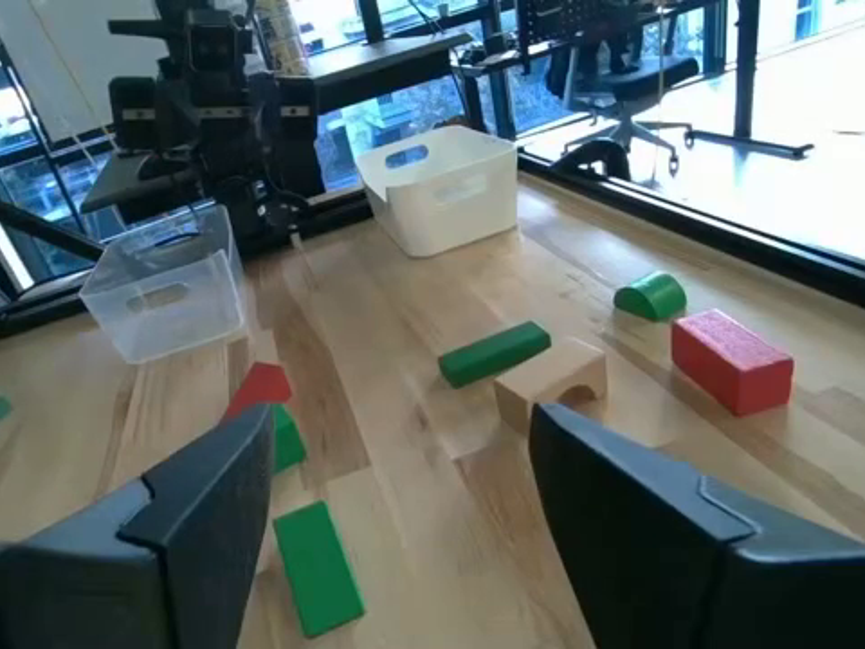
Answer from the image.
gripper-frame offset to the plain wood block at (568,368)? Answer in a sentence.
The hand-frame displacement from the fingertips to the plain wood block at (568,368) is 11.4 centimetres to the right, 8.8 centimetres down and 21.5 centimetres forward.

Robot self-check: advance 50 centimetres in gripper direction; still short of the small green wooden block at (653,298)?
no

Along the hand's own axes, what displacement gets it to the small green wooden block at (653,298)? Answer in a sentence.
Go 19.7 centimetres to the right, 6.9 centimetres down and 29.1 centimetres forward.

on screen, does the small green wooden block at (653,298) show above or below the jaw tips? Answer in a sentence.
In the picture, the small green wooden block at (653,298) is above the jaw tips.

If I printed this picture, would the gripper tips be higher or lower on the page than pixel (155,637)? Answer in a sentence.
In the picture, the gripper tips appear higher than pixel (155,637).

